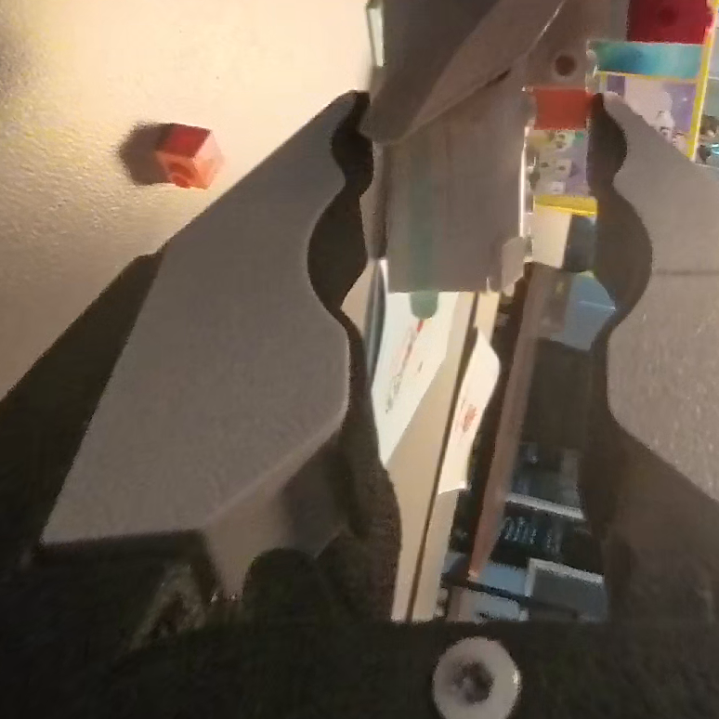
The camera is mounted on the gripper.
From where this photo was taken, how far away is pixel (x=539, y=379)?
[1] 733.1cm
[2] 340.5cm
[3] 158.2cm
[2]
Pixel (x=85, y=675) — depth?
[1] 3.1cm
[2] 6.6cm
[2]
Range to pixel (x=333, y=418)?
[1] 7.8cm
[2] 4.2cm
[1]
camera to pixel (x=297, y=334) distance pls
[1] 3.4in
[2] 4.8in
[1]
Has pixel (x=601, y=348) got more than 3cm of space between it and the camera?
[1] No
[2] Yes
[2]
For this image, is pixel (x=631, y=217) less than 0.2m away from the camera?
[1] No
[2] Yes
[2]
